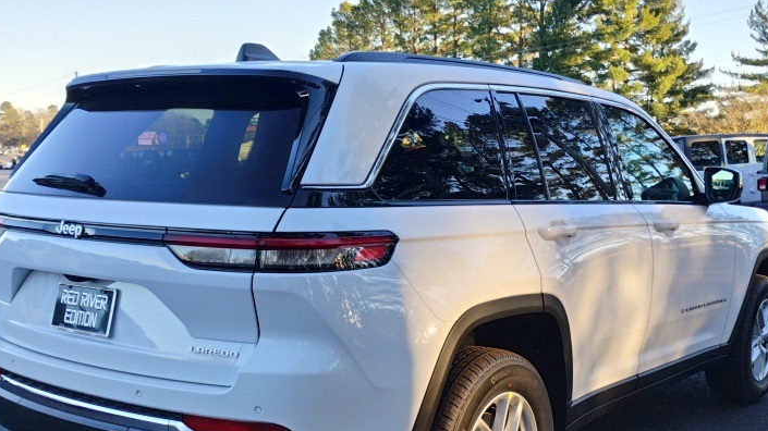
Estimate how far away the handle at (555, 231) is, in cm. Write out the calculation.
Endpoints: (538, 234), (577, 227)
Actual size ≈ 14.4 cm
Size in the image = √((577 − 538)² + (234 − 227)²) = 40 px
Focal length ≈ 900 px
Distance = focal length × actual size ÷ size in the image = 900 × 14.4 ÷ 40 = 324.0 cm
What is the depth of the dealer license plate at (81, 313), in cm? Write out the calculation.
Endpoints: (55, 302), (114, 314)
Actual size ≈ 18.5 cm
Size in the image = √((114 − 55)² + (314 − 302)²) = 60 px
Distance = focal length × actual size ÷ size in the image = 900 × 18.5 ÷ 60 = 277.5 cm
